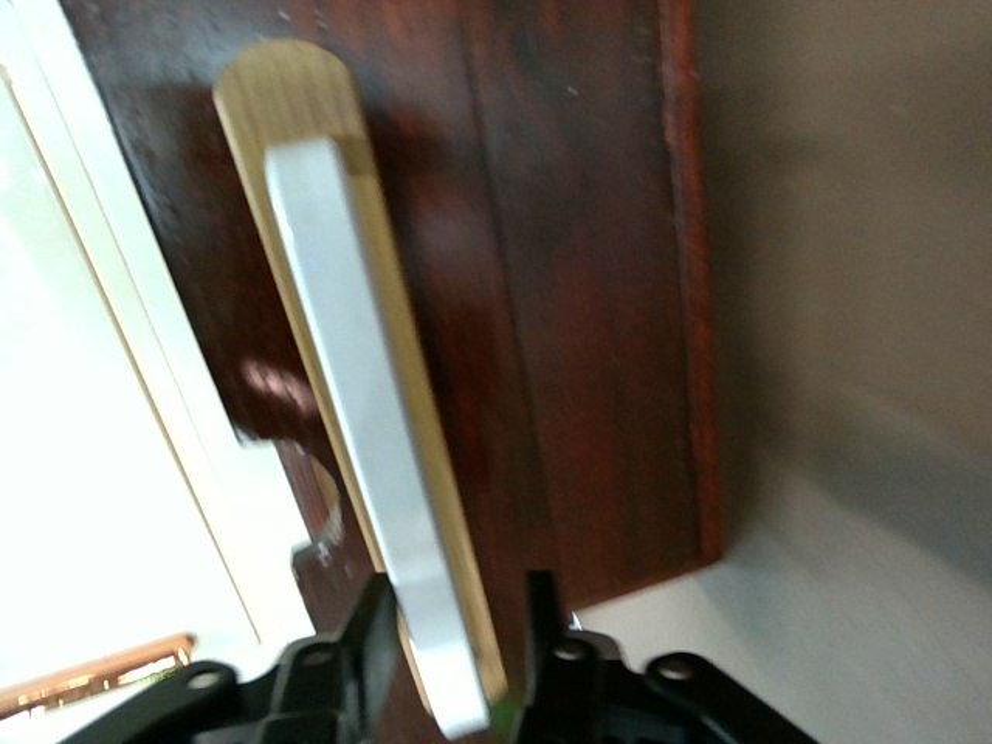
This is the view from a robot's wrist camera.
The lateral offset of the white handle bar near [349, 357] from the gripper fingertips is 1.4 centimetres left.
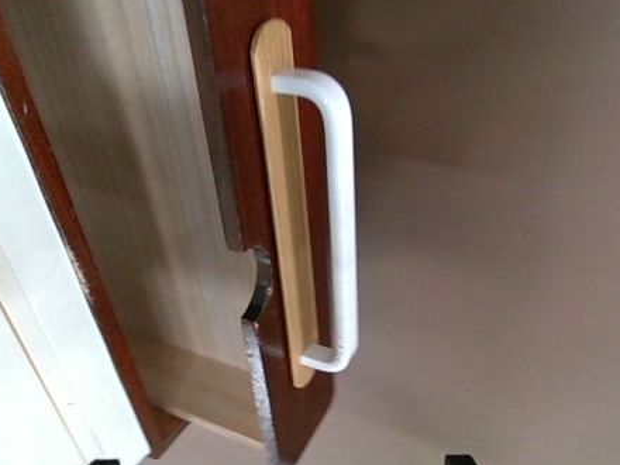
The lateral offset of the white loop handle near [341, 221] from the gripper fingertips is 2.3 centimetres right.
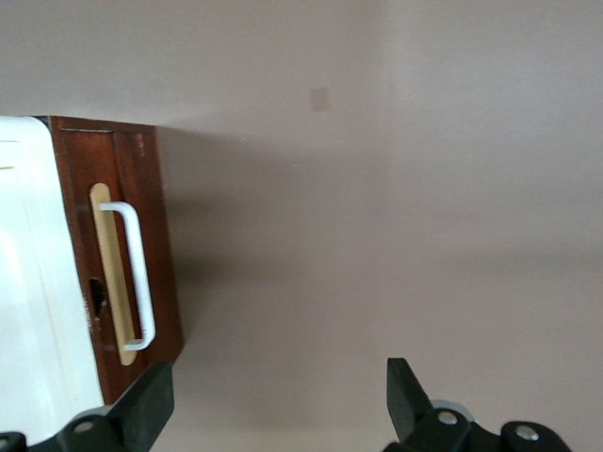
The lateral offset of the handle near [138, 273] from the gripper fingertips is 16.5 centimetres left.
